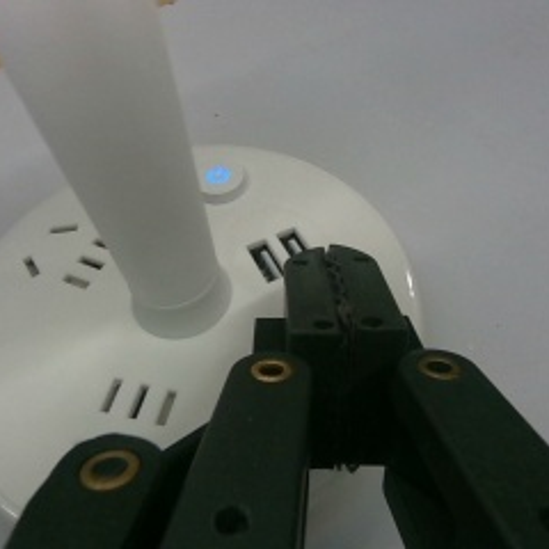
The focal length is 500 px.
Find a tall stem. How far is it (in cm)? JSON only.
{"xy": [115, 161], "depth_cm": 7.1}
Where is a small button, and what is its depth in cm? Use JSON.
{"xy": [223, 181], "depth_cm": 13.9}
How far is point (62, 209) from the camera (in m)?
0.14
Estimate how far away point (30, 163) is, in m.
0.20
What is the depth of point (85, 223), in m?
0.14
